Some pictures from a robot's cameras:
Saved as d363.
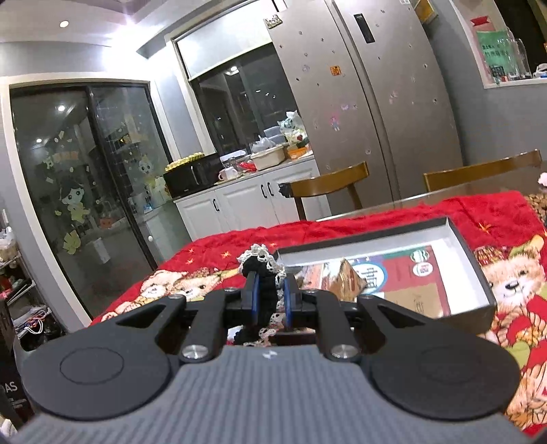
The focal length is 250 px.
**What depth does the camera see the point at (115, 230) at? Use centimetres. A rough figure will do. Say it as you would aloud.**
one hundred seventy-two centimetres

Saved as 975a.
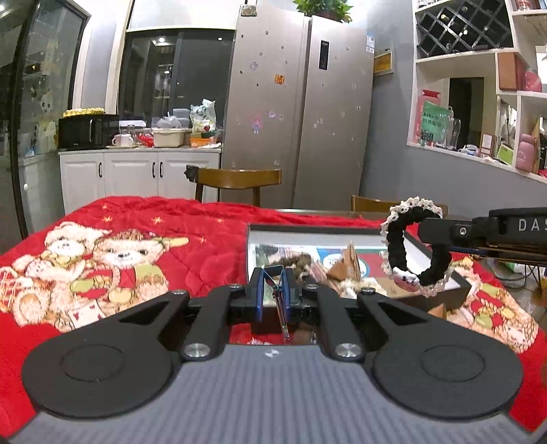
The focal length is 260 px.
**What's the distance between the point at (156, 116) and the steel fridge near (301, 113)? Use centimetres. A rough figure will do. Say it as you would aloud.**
one hundred thirty-five centimetres

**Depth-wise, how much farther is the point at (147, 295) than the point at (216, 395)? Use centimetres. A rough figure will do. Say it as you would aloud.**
twenty-four centimetres

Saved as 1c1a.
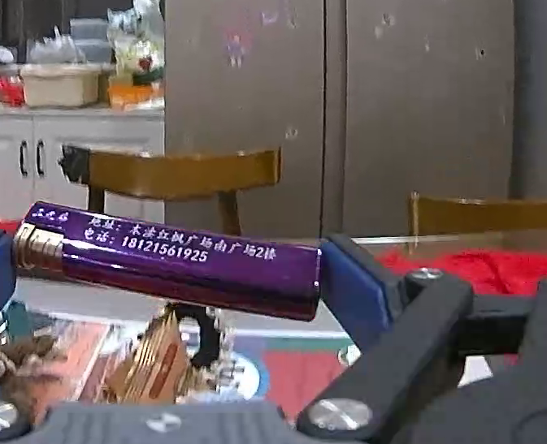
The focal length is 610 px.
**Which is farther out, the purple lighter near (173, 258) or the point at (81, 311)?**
the point at (81, 311)

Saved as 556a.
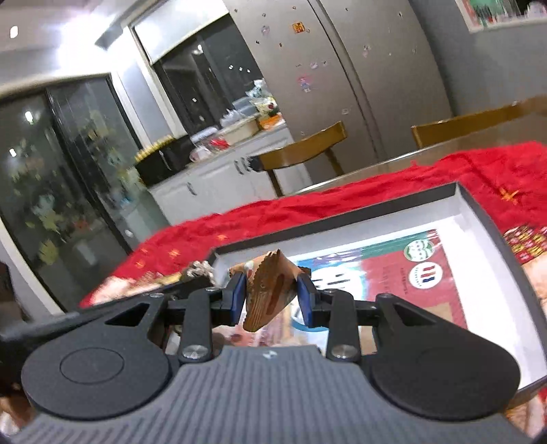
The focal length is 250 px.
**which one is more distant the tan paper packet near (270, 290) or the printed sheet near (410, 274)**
the printed sheet

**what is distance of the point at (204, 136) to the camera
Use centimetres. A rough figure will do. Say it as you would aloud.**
two hundred eight centimetres

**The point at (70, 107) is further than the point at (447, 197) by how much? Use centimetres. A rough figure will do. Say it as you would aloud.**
one hundred twenty-eight centimetres

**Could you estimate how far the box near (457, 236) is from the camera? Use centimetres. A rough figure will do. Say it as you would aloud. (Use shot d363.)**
thirty centimetres

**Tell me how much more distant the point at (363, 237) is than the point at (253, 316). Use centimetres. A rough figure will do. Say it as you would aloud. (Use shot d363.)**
thirty-two centimetres

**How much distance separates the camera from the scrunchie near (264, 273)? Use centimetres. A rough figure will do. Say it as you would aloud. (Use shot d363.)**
thirteen centimetres

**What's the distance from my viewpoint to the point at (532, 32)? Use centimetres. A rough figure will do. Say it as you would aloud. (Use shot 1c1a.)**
one hundred forty-eight centimetres

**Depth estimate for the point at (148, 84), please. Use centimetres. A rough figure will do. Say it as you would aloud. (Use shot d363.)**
two hundred twenty-two centimetres

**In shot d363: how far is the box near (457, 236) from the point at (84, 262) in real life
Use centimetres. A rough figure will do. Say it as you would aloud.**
one hundred ninety-two centimetres

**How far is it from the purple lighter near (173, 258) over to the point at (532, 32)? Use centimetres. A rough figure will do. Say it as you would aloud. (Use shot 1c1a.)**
one hundred sixty centimetres

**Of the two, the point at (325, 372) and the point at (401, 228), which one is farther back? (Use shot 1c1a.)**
the point at (401, 228)

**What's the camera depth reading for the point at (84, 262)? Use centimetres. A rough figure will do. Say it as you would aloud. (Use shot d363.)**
one hundred thirty-nine centimetres

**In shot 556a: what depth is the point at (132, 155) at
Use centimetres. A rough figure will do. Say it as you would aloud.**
two hundred fourteen centimetres

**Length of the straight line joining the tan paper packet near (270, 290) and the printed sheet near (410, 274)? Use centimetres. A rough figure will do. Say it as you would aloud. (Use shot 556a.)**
fourteen centimetres

